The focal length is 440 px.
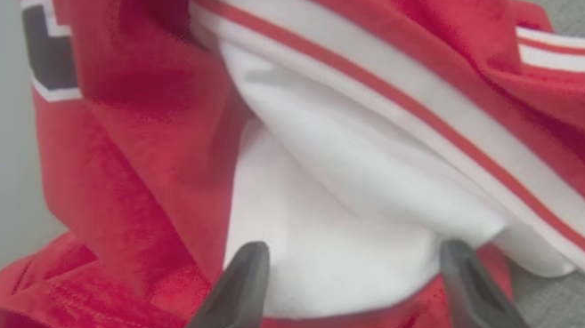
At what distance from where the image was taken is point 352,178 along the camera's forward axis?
0.104m

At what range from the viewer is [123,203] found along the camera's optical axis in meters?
0.124

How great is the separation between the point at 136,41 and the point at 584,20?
0.182 metres

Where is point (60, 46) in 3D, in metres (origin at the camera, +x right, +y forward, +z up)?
(-0.058, 0.122, 0.030)

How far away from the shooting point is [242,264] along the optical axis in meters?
0.091

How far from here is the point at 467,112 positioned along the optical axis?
0.348ft

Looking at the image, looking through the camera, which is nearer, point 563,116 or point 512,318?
point 512,318

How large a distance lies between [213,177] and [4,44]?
488 millimetres

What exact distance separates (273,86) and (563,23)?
0.506 ft

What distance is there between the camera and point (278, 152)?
0.125m

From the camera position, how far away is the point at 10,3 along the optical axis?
0.494 metres

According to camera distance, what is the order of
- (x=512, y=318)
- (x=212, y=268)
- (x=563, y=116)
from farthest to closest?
(x=212, y=268), (x=563, y=116), (x=512, y=318)

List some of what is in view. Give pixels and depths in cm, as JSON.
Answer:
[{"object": "garment", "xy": [363, 150], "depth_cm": 10.5}]

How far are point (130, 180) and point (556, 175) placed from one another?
113 millimetres

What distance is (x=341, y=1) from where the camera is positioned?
3.98 inches

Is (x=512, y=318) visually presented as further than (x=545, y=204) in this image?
No

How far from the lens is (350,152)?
0.342 feet

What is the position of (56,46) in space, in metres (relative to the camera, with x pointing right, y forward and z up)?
(-0.059, 0.122, 0.030)
